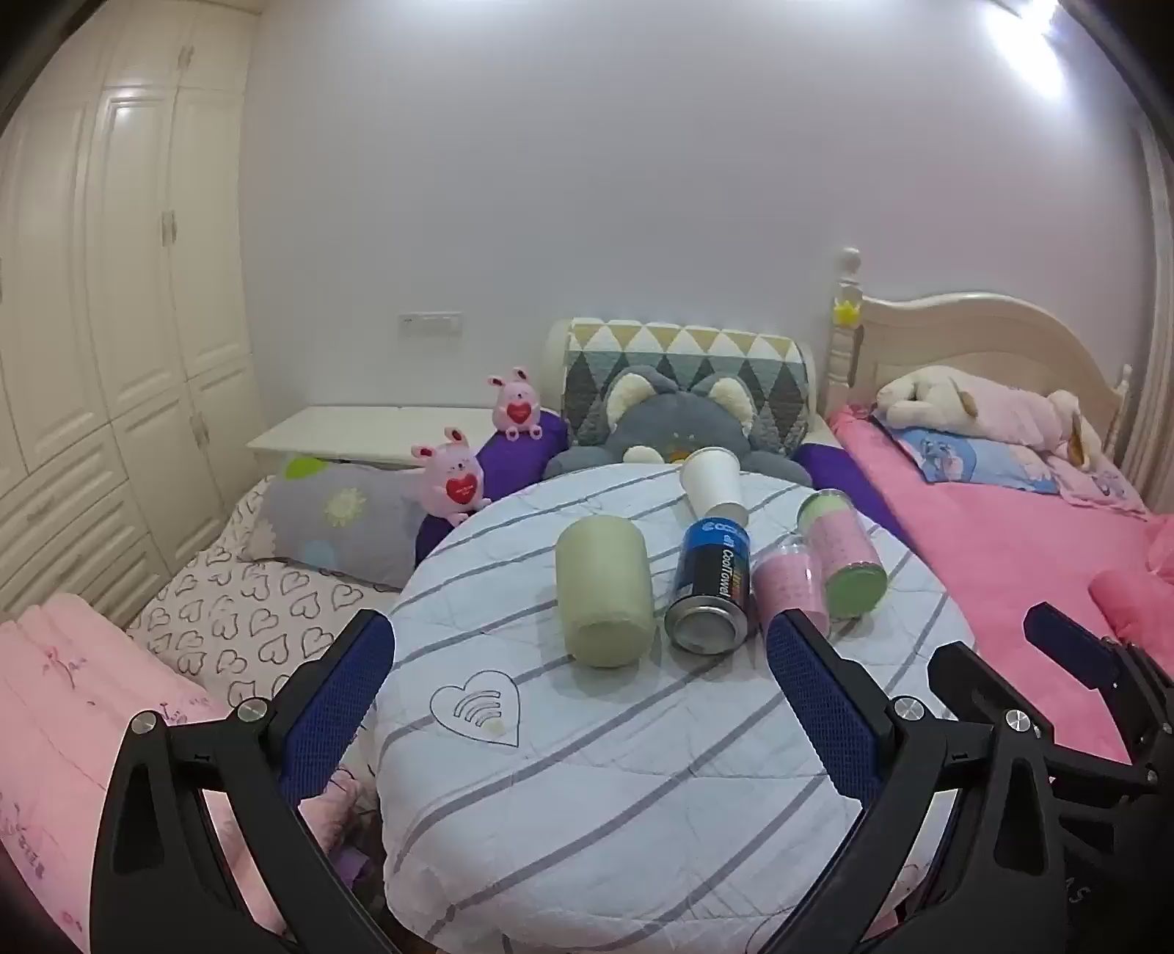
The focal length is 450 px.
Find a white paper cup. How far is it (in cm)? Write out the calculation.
Pixel: (711, 478)
Opposite edges: (687, 494), (740, 484)
Size in the image = √((740 − 687)² + (494 − 484)²) = 54 px
True size ≈ 5.8 cm
Depth = focal length × true size / size in the image = 450 × 5.8 / 54 = 48.3 cm
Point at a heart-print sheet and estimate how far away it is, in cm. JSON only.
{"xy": [234, 624], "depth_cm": 81.7}
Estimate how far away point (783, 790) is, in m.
0.214
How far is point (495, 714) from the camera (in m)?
0.275
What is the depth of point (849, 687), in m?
0.071
